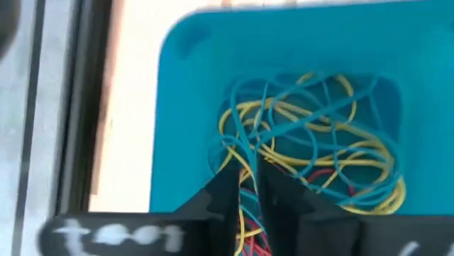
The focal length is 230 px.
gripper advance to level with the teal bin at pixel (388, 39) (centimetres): 0.5
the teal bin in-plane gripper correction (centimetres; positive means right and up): (+5.6, +5.9)
